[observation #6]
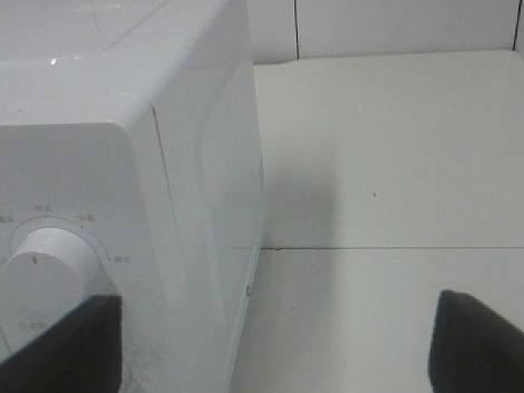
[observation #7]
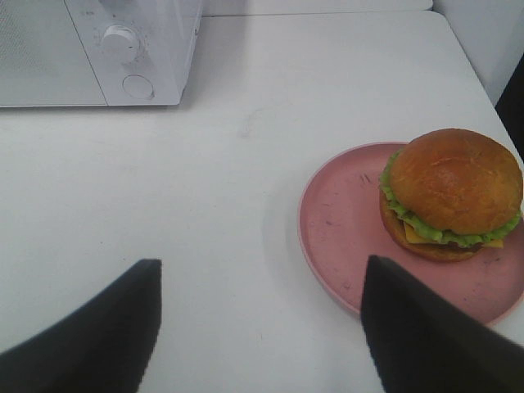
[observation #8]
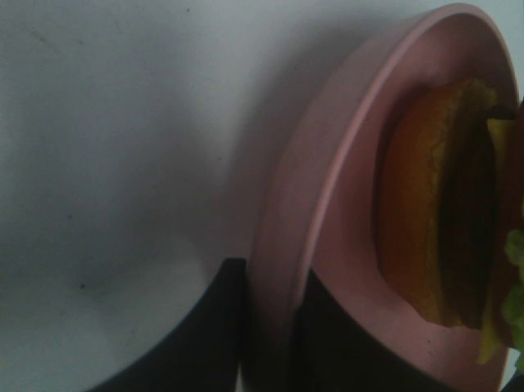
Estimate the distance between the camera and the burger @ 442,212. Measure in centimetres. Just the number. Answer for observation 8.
15.3
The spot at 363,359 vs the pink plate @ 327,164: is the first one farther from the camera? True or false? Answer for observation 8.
false
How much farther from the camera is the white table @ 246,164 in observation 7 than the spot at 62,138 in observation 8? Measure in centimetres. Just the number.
35.5
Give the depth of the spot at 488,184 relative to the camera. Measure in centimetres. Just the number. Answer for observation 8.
14.4
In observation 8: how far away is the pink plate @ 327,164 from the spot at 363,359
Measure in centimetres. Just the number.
4.0
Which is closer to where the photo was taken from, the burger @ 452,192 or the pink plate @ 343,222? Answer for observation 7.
burger
